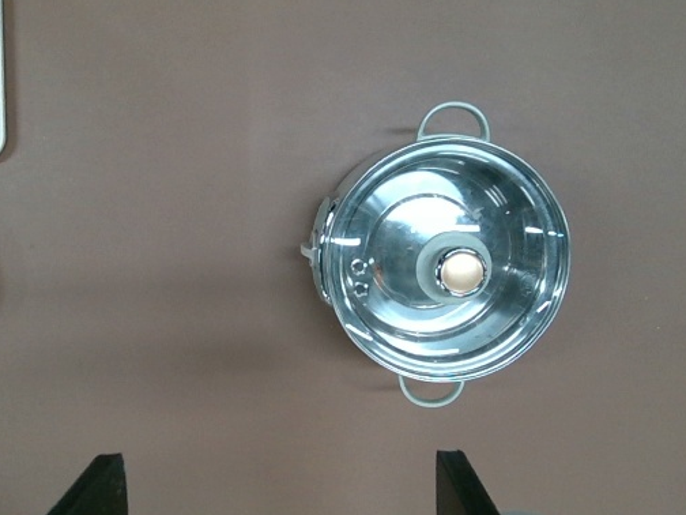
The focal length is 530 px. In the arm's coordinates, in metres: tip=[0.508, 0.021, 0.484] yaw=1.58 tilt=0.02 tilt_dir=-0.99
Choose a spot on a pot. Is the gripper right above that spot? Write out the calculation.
Pot: pixel (448, 273)
Going straight down, the gripper lands at: (310, 267)
Error right in the image ≈ 0.125 m
Error up in the image ≈ 0.016 m
Image right, in the arm's axes = (cos(yaw), sin(yaw)) = (cos(1.58), sin(1.58)) = (-0.009, 1.000)
Image up, in the arm's axes = (-sin(yaw), cos(yaw)) = (-1.000, -0.009)
Move = error right × image right + error up × image up = 0.125 × (-0.009, 1.000) + 0.016 × (-1.000, -0.009) = (-0.017, 0.125) m
Goal = tip + move = (0.508, 0.021) + (-0.017, 0.125) = (0.491, 0.146) m
Length of the move = √((-0.017)² + 0.125²) = 0.126 m
Lined up (within 0.02 m)? 0.126 ≥ 0.02, so no
